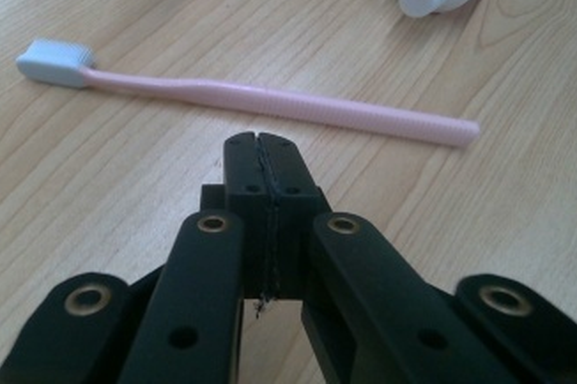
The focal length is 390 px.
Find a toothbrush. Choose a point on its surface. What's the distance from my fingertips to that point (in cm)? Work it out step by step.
Where the fingertips would meet: at (266, 178), depth ≈ 11.2 cm
Toothbrush: at (55, 62), depth ≈ 15.4 cm
Forward = object depth − fingertip depth = 15.4 − 11.2 = 4.2 cm
Right of the fingertips ≈ -8.1 cm
Down from the fingertips ≈ -4.6 cm
Straight-line distance = √(forward² + right² + down²) = √(4.2² + (-8.1)² + (-4.6)²) = 10.2 cm
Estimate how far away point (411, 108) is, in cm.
16.7
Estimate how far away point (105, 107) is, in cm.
16.0
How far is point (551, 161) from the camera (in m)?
0.159
